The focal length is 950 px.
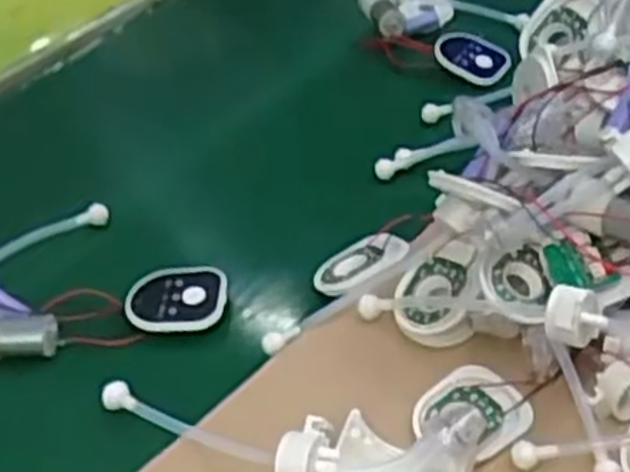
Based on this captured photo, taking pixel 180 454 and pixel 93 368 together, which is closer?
pixel 180 454

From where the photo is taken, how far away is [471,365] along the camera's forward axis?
51.1 cm

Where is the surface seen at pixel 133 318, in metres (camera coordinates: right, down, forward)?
(-0.106, 0.047, 0.564)

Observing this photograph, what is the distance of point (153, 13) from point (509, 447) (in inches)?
23.83

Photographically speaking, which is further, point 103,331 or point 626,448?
point 103,331

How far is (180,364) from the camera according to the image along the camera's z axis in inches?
22.08

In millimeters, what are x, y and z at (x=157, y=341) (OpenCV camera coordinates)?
(-91, 60, 558)

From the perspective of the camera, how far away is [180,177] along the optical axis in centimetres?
112.2

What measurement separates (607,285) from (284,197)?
0.691m

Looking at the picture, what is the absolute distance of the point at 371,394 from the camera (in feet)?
1.653

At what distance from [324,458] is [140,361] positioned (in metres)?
0.159

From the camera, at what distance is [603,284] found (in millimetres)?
475

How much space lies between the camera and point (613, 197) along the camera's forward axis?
1.525ft

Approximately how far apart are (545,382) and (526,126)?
0.140 metres

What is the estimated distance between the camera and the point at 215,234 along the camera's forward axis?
3.916 ft

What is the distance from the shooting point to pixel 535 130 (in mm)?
526

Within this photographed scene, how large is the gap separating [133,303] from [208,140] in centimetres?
50.9

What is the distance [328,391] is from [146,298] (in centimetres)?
13.7

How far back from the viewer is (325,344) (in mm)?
524

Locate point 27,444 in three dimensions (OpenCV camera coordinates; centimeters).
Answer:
(-18.1, 13.0, 61.7)
